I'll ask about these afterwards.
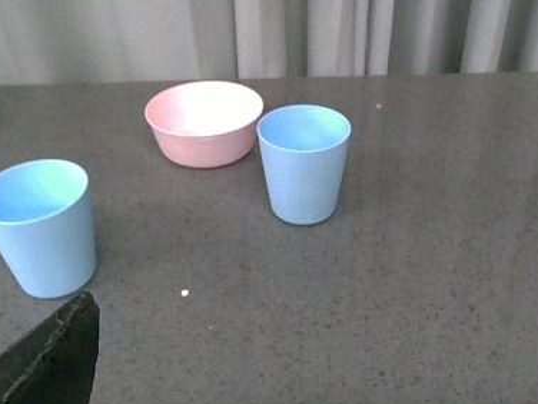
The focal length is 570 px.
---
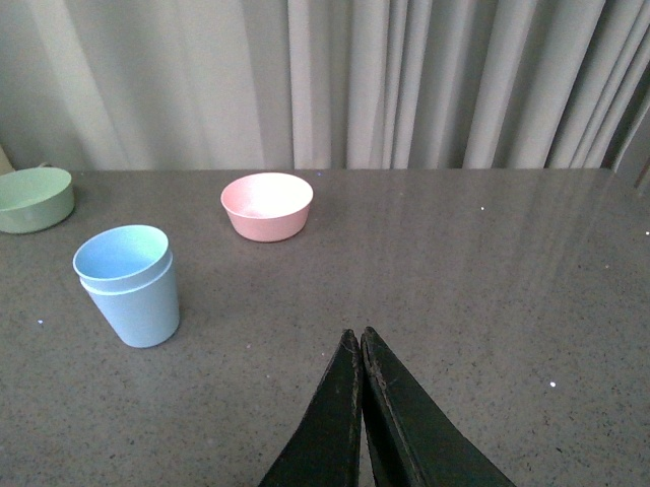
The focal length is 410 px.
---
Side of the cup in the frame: left.
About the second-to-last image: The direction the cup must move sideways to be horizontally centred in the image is right.
